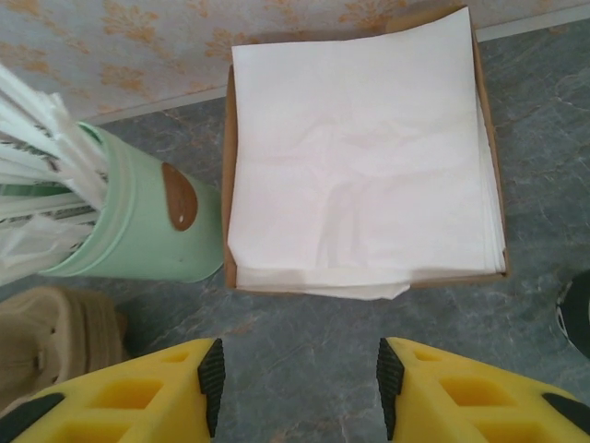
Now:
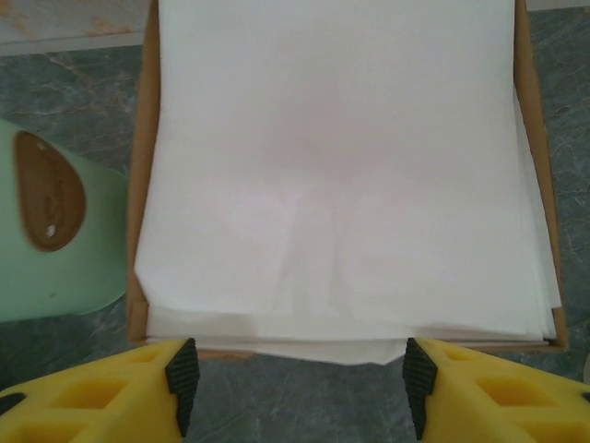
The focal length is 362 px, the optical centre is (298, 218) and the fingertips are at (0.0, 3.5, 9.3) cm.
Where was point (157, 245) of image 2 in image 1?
[240, 227]
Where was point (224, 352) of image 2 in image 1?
[285, 291]
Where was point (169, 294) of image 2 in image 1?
[249, 258]
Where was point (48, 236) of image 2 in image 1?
[180, 222]
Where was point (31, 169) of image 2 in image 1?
[171, 183]
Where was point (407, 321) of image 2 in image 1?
[404, 267]
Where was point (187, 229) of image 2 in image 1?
[258, 215]
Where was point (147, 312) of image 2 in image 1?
[236, 270]
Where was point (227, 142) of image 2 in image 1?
[281, 156]
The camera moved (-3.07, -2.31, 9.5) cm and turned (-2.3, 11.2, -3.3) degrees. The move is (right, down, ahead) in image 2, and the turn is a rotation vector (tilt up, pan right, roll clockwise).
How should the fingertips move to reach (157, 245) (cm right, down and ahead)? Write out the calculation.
In image 1: (240, 227)
Lens distortion: small
Without the rotation = (240, 227) rotated by (2.3, -11.2, 3.3) degrees = (164, 207)
Disparity in y = 207 − 245 = -38 px
Pixels from centre = 207 − 218 = -11 px
Depth = (focal length × move down − pixels from centre × move ahead) ÷ disparity = (362 × (-2.31) − (-11) × 9.5) ÷ (-38) = (-836.22 − (-104.5)) ÷ (-38) = -731.72 ÷ (-38) = 19.3 cm
Right of the camera = (x − centre x) × depth ÷ focal length = (157 − 298) × 19.3 ÷ 362 = -7.5 cm
Down from the camera = (y − centre y) × depth ÷ focal length = (245 − 218) × 19.3 ÷ 362 = 1.4 cm
From the fingertips = (right, down, depth) − fingertips = (-7.5, 1.4, 19.3) − (0.0, 3.5, 9.3) = (-7.5, -2.1, 10.0) cm
Between the fingers? no
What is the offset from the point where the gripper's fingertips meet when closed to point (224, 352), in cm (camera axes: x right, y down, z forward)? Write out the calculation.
In image 1: (285, 291)
Lens distortion: small
Without the rotation = (285, 291) rotated by (2.3, -11.2, 3.3) degrees = (209, 275)
Disparity in y = 275 − 352 = -77 px
Pixels from centre = 275 − 218 = 57 px
Depth = (focal length × move down − pixels from centre × move ahead) ÷ disparity = (362 × (-2.31) − 57 × 9.5) ÷ (-77) = (-836.22 − 541.5) ÷ (-77) = -1377.72 ÷ (-77) = 17.9 cm
Right of the camera = (x − centre x) × depth ÷ focal length = (224 − 298) × 17.9 ÷ 362 = -3.7 cm
Down from the camera = (y − centre y) × depth ÷ focal length = (352 − 218) × 17.9 ÷ 362 = 6.6 cm
From the fingertips = (right, down, depth) − fingertips = (-3.7, 6.6, 17.9) − (0.0, 3.5, 9.3) = (-3.7, 3.1, 8.6) cm
Between the fingers? no
